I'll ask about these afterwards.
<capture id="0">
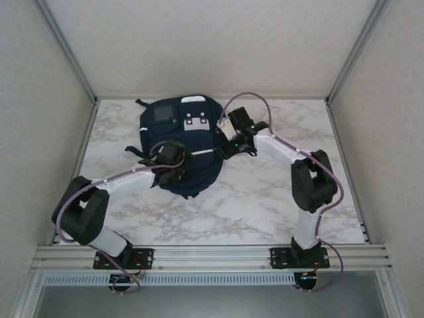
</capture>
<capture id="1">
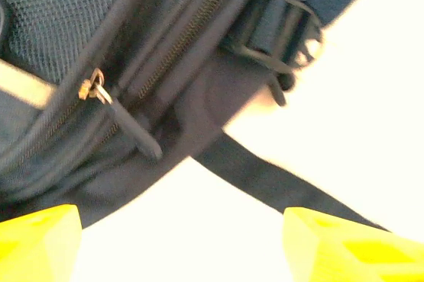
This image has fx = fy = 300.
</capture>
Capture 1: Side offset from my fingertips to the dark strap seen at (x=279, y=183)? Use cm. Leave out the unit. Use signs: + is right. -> 5.6
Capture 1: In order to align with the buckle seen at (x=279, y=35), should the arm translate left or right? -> right
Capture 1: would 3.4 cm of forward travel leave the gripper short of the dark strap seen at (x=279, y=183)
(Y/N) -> Y.
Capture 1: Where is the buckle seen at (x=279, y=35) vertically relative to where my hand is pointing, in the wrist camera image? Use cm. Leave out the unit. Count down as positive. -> -4.2
